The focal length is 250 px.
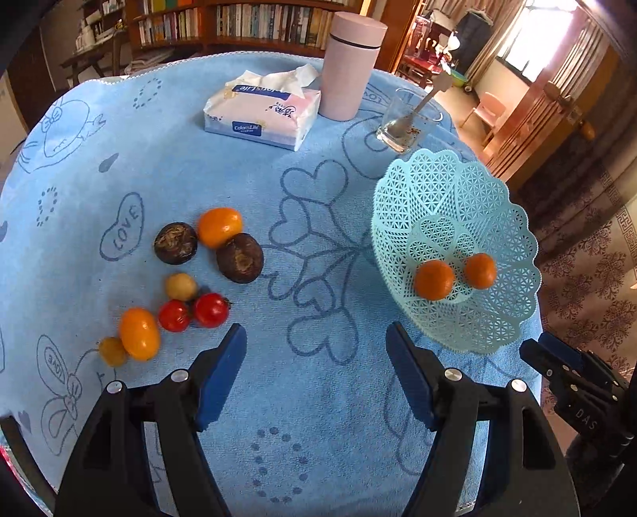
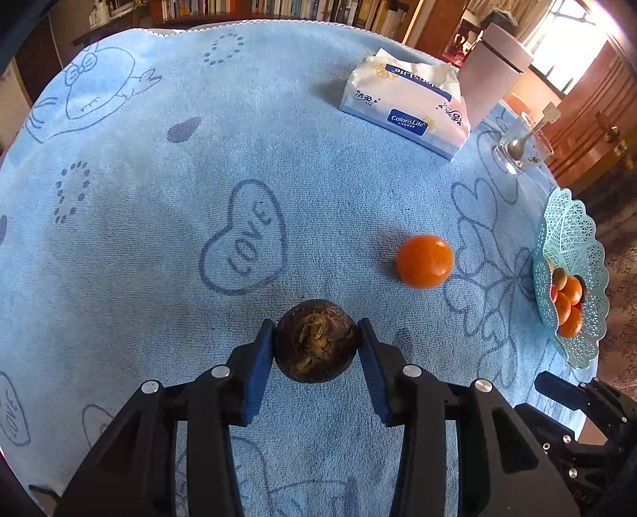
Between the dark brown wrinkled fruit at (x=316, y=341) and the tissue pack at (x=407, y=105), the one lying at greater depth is the tissue pack.
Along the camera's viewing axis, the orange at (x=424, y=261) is 14.3 cm out.
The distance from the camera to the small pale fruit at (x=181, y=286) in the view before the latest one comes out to 17.6 cm.
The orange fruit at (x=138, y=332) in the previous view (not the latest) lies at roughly 14.7 cm from the camera.
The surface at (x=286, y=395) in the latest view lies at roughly 13.0 cm from the camera.
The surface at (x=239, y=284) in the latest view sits 14.5 cm from the camera.
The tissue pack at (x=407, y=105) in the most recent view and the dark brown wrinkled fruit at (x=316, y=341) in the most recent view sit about 20.6 cm from each other.
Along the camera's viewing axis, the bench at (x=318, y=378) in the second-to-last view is 18.7 cm out.
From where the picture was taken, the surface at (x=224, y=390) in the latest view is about 7.0 cm away.
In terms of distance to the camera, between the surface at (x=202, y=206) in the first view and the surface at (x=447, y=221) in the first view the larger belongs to the surface at (x=447, y=221) in the first view.
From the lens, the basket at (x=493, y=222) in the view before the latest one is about 24.0 cm away.
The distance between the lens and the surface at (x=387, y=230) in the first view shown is 22.7 cm.
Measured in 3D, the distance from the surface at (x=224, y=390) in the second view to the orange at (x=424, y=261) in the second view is 13.0 cm.
